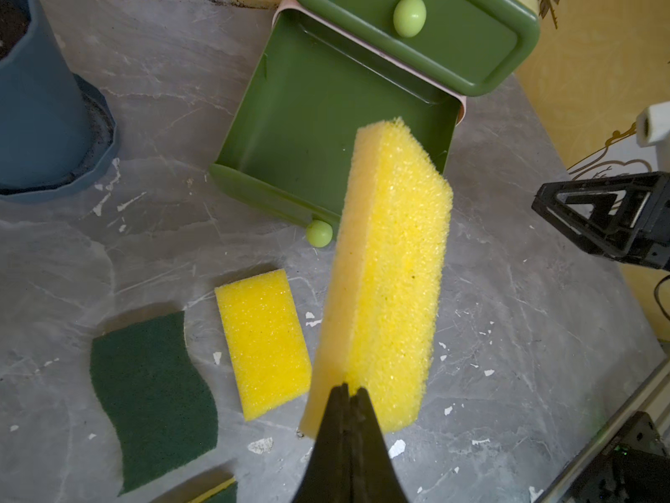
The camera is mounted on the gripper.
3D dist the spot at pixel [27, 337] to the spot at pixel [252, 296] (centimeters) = 17.4
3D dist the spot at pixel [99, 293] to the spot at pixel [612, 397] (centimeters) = 66.8
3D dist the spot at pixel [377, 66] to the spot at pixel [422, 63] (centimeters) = 8.4
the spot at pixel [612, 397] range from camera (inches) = 16.2
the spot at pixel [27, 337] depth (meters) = 0.236
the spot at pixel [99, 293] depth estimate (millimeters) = 258
